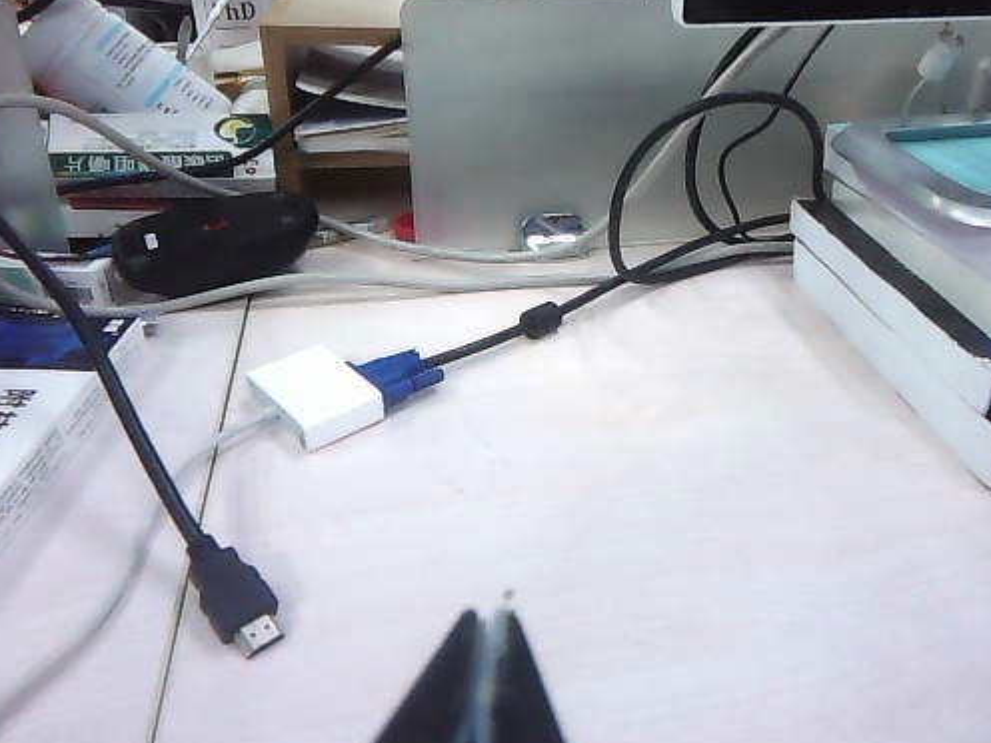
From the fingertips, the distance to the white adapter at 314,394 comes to thirteen inches.
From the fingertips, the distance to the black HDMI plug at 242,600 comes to ten inches.
